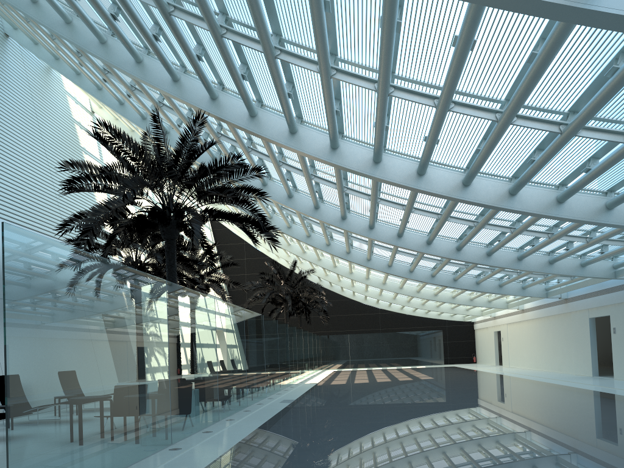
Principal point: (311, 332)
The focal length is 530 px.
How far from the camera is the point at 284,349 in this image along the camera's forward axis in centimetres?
2134

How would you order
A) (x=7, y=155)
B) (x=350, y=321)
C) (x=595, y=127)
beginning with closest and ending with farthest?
(x=595, y=127) → (x=7, y=155) → (x=350, y=321)

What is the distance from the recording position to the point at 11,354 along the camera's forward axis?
469 centimetres

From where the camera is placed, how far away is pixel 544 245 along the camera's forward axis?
14423 millimetres

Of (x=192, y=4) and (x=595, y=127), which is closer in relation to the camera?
(x=595, y=127)

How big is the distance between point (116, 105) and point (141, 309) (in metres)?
13.7

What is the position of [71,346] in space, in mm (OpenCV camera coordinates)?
(-2569, 145, 5678)

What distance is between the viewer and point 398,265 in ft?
75.9

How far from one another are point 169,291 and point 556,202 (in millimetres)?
7852

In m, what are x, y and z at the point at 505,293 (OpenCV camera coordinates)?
(8.26, -1.68, 22.69)

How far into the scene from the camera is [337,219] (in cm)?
1734

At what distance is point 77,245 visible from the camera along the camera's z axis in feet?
36.8

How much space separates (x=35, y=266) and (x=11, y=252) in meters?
0.34

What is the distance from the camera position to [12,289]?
4752 millimetres

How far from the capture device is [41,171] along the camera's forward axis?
61.0 ft

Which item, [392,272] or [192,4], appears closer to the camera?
[192,4]

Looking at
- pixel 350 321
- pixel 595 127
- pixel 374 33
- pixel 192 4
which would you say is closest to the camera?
pixel 374 33

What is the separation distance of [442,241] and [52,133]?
15.1 meters

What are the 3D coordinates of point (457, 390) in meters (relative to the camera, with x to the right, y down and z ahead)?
(4.73, 1.87, 17.30)

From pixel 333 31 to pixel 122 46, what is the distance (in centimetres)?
638

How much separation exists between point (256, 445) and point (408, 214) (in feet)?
27.8

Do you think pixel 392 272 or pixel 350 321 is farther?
pixel 350 321

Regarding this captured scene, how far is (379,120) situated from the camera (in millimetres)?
9138
